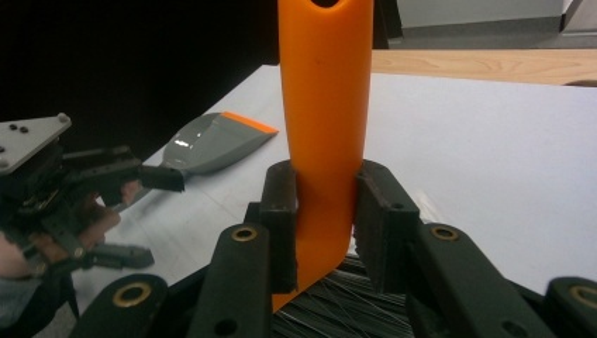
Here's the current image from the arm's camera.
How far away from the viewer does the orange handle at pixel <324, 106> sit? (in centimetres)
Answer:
About 8.2 centimetres
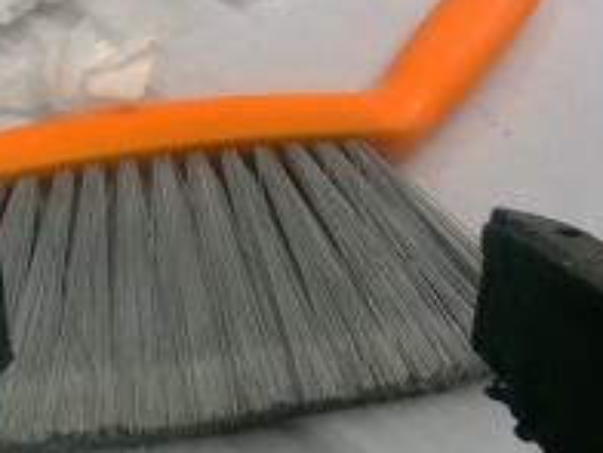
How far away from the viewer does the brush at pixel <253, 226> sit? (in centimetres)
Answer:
About 14.9 centimetres
